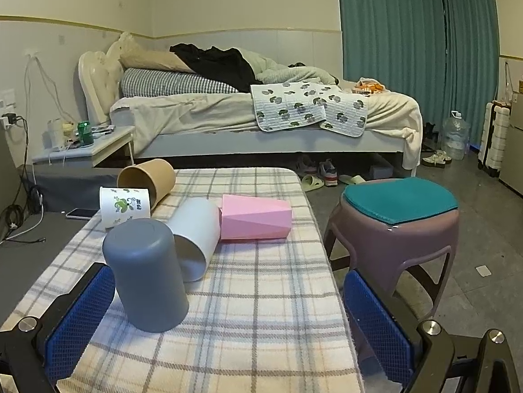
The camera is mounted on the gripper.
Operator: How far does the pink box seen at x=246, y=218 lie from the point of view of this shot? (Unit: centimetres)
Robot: 36.1 cm
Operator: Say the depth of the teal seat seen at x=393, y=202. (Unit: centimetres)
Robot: 54.1 cm
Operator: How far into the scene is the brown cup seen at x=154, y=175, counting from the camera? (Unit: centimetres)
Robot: 47.1 cm
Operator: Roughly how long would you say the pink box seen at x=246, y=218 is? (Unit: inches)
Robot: 3.8 in
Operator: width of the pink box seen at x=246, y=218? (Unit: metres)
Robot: 0.057 m
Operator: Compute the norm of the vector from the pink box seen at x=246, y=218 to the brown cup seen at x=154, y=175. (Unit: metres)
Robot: 0.198 m
